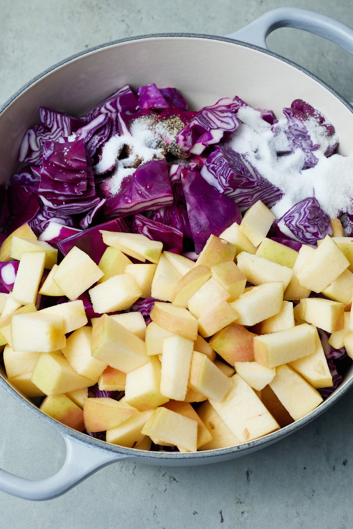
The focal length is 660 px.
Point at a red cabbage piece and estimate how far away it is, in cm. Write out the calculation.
Position in the image: (239, 178)
Edge pixels: (208, 158), (274, 202)
Apparent size = sqrt((274 - 208)^2 + (202 - 158)^2) = 79 px
Physical size ≈ 5.7 cm
Depth = focal length * physical size / apparent size = 660 * 5.7 / 79 = 47.6 cm
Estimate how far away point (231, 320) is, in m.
0.403
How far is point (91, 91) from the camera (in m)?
0.499
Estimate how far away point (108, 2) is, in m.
0.588
